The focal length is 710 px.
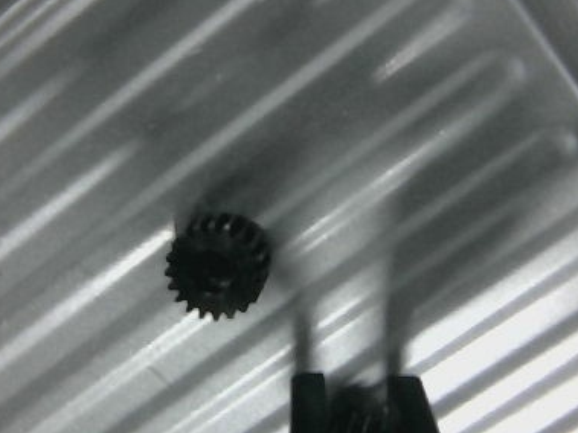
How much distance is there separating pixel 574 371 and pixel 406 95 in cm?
7.3

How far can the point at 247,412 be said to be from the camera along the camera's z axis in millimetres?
166

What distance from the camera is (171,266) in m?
0.147

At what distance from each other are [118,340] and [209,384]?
0.075 ft

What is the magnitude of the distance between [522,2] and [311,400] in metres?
0.091

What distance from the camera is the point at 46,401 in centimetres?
16.8

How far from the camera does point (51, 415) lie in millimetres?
169

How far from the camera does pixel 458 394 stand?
162 mm

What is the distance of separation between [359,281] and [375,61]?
48mm

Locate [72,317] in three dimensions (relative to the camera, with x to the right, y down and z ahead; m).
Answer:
(-0.049, 0.023, 0.162)

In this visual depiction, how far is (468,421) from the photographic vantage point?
0.539 ft

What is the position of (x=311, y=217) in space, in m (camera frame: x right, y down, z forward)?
(0.005, 0.000, 0.153)

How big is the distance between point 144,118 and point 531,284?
0.091 meters

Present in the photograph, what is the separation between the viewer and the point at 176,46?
0.476 feet

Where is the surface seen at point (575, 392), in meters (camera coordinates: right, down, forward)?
(0.064, 0.039, 0.161)

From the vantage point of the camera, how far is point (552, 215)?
15.0 cm

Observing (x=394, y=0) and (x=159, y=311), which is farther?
(x=159, y=311)

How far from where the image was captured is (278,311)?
0.523 feet
